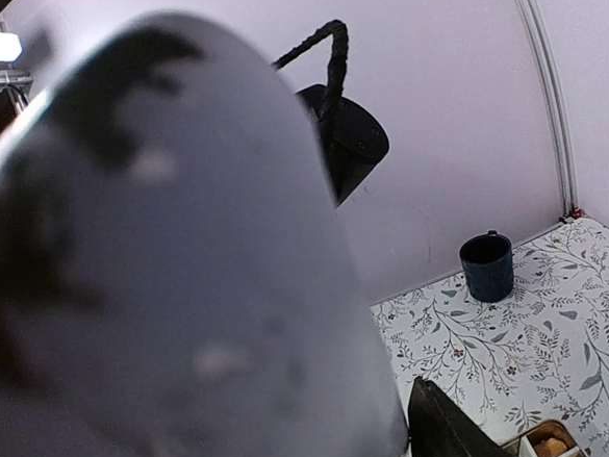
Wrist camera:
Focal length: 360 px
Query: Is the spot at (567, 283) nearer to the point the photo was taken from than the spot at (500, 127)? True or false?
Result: true
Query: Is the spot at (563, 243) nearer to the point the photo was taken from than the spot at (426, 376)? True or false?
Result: false
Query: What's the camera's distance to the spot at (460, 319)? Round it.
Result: 53 centimeters
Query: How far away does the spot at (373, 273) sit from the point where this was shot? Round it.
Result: 71 centimeters
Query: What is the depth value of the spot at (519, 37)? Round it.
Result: 53 centimeters
